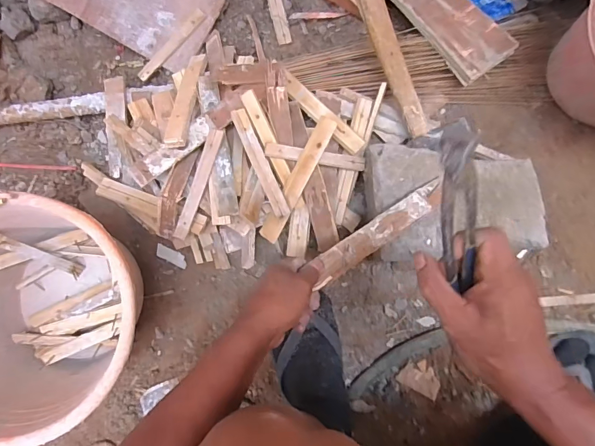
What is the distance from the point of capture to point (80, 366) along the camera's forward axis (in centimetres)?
60.4

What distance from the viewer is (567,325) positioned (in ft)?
2.305

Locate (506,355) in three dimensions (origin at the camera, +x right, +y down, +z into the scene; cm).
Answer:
(14.7, 9.5, 32.7)

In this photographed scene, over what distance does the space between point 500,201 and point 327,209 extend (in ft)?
0.727

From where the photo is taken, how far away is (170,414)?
34.9 cm

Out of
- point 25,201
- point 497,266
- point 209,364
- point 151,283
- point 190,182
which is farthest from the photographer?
point 151,283

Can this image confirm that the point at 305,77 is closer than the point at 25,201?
No

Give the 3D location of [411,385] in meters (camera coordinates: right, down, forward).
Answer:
(0.170, 0.254, 0.688)

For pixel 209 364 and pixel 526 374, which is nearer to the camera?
pixel 526 374

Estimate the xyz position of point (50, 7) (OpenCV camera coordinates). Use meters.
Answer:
(-0.444, -0.388, 0.645)

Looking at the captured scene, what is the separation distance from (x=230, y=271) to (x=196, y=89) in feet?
0.948

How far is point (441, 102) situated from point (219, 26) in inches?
16.06

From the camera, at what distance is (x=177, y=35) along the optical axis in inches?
26.06

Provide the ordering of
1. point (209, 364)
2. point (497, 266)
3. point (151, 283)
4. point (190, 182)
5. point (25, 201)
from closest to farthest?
point (497, 266) < point (209, 364) < point (25, 201) < point (190, 182) < point (151, 283)

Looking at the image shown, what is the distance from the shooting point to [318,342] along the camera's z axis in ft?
2.006

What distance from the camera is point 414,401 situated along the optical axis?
0.687 meters

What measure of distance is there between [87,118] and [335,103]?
44.8 cm

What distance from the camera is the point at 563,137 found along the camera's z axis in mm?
684

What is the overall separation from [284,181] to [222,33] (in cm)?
33.0

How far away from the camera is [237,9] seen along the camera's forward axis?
27.88 inches

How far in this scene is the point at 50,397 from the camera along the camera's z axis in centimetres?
52.6

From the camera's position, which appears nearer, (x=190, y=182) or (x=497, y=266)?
(x=497, y=266)

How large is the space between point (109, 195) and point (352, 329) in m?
0.442
